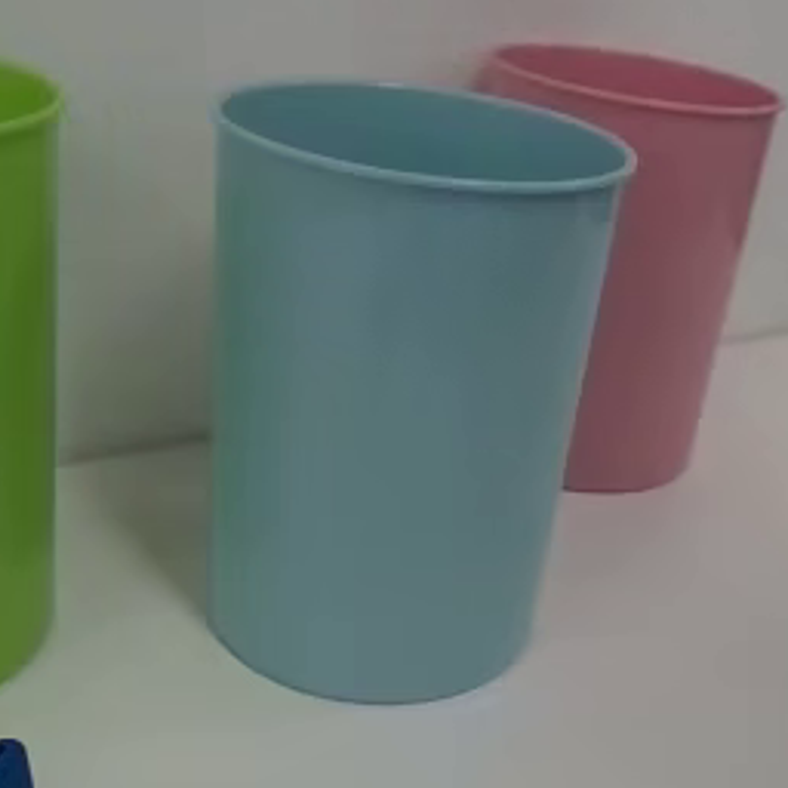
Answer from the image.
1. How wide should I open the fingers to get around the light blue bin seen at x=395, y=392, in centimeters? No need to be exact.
14cm
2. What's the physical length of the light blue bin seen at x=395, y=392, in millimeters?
269mm
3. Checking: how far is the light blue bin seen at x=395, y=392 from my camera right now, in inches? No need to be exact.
17in
